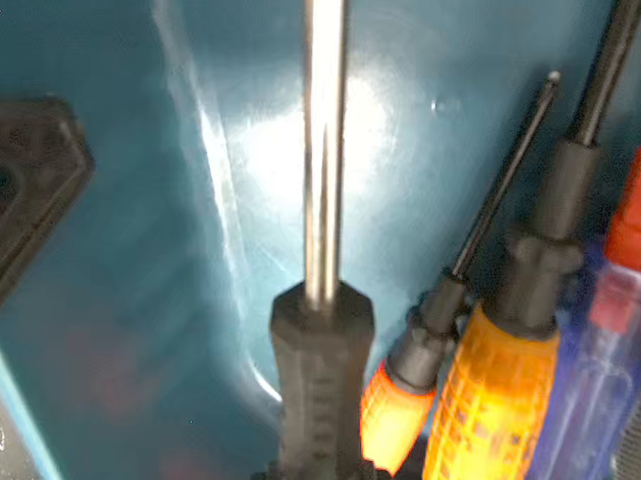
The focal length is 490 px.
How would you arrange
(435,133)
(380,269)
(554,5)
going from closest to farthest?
(554,5) → (435,133) → (380,269)

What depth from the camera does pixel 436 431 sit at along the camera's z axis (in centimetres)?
13.5

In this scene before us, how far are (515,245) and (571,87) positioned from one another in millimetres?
34

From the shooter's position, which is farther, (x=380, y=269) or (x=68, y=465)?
(x=380, y=269)

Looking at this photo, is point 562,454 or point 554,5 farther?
point 562,454

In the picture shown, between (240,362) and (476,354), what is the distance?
0.260 feet

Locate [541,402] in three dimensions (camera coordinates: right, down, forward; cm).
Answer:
(5.3, 3.6, 11.7)

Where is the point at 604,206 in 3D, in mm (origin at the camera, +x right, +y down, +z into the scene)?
(65, -7, 110)

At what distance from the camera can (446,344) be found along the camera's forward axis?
0.13m

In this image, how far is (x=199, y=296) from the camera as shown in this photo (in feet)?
0.48

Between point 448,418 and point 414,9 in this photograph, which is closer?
point 414,9

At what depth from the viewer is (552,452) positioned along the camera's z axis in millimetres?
124

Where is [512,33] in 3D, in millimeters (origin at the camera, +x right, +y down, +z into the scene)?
(42, -42, 103)

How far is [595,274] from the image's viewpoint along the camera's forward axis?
0.351ft

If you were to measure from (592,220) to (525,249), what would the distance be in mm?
19

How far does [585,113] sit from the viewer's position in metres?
0.10

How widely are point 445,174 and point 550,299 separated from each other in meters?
0.04

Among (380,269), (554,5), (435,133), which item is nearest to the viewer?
(554,5)

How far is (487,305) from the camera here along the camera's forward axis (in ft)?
0.39

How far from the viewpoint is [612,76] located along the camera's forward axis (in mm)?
92

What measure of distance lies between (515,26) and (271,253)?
0.09 meters

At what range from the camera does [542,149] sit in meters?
0.11
